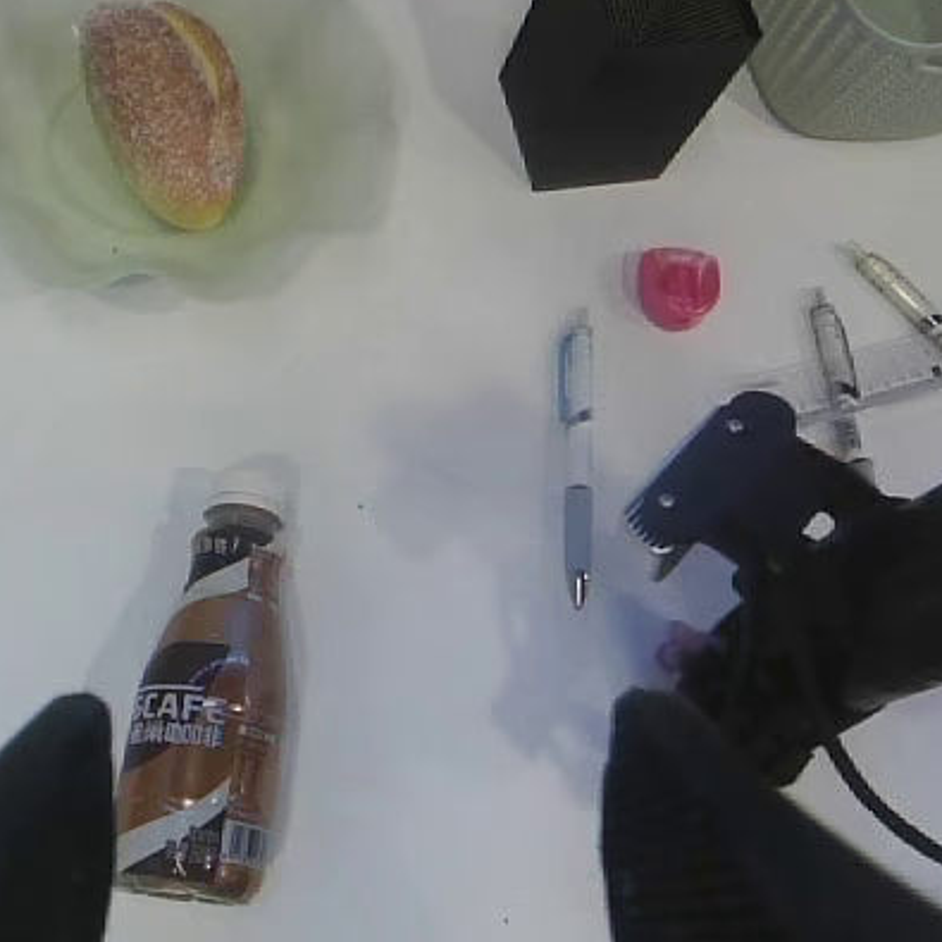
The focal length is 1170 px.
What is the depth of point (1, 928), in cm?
8.5
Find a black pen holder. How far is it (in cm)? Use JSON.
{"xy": [626, 56], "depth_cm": 50.1}
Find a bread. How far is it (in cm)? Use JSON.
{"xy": [160, 113], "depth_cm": 50.1}
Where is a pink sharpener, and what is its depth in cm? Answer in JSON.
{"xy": [673, 289], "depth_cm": 56.9}
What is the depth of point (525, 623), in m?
0.514
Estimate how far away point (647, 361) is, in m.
0.573
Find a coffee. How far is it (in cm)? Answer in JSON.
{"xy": [208, 733], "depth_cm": 41.8}
